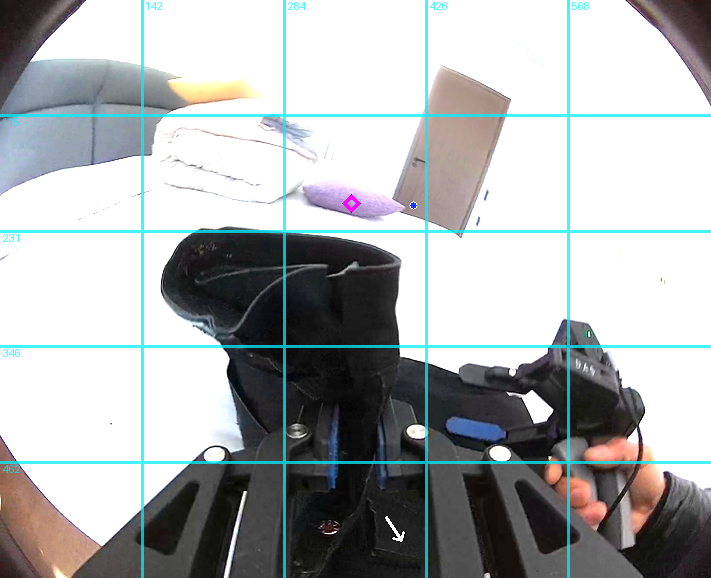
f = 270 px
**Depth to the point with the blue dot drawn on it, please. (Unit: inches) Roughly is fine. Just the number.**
118

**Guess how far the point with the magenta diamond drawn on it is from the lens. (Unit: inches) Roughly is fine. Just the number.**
44

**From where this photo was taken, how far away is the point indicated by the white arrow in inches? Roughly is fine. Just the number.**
6

